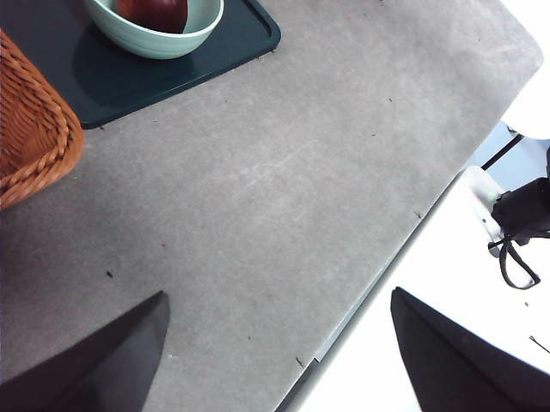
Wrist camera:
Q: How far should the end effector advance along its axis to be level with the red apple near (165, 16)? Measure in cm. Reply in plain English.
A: In the pointing direction, the distance still to close between the jaws and the red apple near (165, 16) is 26.6 centimetres.
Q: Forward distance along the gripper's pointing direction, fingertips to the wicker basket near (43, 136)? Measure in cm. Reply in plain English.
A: Along where the gripper points, the separation between its tips and the wicker basket near (43, 136) is 14.3 centimetres.
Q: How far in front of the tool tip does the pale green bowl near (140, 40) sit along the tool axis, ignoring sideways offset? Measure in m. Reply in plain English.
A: Ignoring sideways offset, the pale green bowl near (140, 40) is ahead of the fingertips along the gripper's axis by 0.240 metres.
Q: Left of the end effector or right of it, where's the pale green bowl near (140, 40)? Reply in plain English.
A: Measured against the claw, the pale green bowl near (140, 40) lies left.
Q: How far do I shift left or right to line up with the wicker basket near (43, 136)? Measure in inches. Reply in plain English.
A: Measured sideways from the fingers, the position of the wicker basket near (43, 136) is 6.0 inches left.
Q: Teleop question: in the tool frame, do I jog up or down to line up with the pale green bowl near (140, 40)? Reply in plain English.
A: For pointing at the pale green bowl near (140, 40), the required vertical shift in the gripper frame is up.
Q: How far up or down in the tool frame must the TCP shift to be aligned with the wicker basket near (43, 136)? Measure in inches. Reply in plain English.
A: The up/down move of the end effector in its own frame that lines it up with the wicker basket near (43, 136) is 1.0 inches up.
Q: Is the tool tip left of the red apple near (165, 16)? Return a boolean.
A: False
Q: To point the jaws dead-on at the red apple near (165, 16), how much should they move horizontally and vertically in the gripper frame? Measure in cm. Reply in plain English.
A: The in-plane displacement from the gripper axis to the red apple near (165, 16) amounts to 10.0 centimetres left and 10.6 centimetres up.
